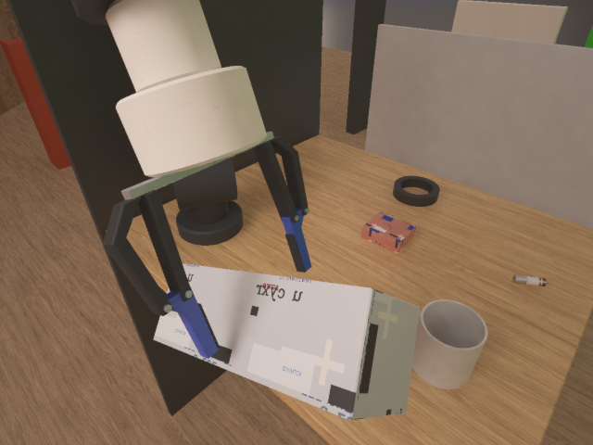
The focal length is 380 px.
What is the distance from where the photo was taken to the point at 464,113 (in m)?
1.179

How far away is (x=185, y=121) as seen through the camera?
0.203 m

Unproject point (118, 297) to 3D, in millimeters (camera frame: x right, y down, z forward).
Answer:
(-804, 336, 1693)

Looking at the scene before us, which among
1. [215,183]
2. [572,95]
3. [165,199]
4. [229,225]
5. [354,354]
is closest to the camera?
[354,354]

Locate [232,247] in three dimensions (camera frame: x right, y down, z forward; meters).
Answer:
(-0.130, 0.051, 0.756)

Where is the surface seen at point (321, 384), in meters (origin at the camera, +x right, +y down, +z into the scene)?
(0.014, 0.091, 0.211)

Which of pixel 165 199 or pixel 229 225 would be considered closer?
pixel 229 225

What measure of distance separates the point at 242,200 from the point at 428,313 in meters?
0.519

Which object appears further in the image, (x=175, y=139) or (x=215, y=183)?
(x=215, y=183)

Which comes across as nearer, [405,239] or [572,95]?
[405,239]

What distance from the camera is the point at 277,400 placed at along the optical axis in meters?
1.295

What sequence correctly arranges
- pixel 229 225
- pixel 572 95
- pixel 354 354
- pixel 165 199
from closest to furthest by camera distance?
pixel 354 354 → pixel 229 225 → pixel 165 199 → pixel 572 95

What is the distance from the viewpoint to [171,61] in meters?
0.206

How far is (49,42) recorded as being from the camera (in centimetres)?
61.0

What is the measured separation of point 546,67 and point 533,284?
655 mm

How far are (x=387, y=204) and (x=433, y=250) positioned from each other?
179mm

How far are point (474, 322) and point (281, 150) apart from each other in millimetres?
382

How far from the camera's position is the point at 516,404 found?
0.490 metres

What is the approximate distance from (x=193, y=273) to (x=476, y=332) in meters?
0.396

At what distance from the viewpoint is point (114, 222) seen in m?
0.202

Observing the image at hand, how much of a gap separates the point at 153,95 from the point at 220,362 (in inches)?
7.15

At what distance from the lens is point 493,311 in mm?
617

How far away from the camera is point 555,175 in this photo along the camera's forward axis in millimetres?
1080
